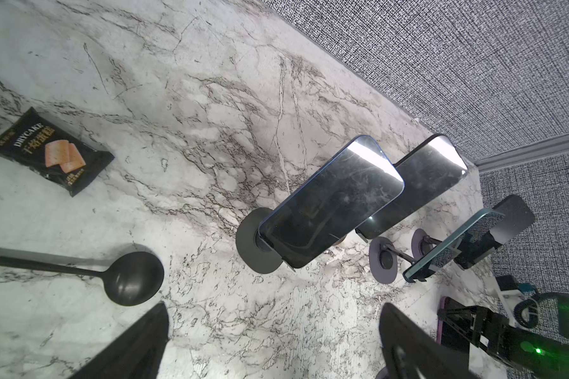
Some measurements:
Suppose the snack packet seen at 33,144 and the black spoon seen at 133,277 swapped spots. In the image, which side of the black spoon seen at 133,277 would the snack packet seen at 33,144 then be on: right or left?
right
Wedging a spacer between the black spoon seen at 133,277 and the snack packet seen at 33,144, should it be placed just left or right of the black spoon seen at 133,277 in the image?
left
